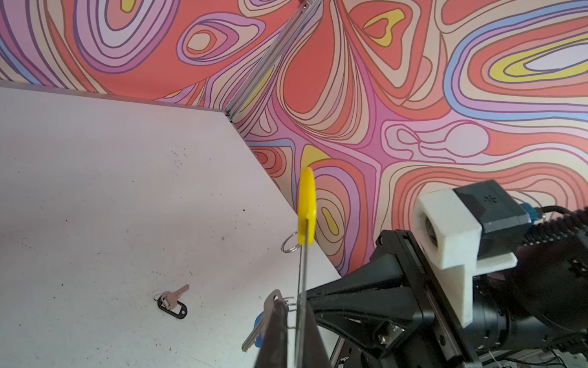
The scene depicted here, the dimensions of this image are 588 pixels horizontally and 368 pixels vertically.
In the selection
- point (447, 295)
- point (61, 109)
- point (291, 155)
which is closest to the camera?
point (447, 295)

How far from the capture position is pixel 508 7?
60.1 centimetres

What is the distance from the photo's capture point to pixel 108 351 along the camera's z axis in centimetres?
33.4

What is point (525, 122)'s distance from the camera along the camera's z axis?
2.041 feet

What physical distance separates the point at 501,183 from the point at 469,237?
0.675m

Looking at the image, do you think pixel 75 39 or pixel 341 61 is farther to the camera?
pixel 341 61

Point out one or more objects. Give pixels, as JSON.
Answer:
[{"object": "blue key", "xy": [259, 337]}]

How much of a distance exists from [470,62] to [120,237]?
2.744 feet

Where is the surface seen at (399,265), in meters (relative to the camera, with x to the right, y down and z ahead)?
(0.080, 0.057, 0.205)

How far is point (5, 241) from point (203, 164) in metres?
0.385

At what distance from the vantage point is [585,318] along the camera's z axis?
0.176 metres

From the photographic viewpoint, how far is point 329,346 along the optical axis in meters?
0.614

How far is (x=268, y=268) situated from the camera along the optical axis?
61.6 centimetres

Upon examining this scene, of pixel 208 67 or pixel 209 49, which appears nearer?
pixel 209 49

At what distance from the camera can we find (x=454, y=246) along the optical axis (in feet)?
0.463

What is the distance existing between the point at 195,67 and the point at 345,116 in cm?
45.8

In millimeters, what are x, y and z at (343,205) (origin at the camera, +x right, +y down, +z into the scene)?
(158, 61, 853)

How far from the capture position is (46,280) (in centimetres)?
33.0
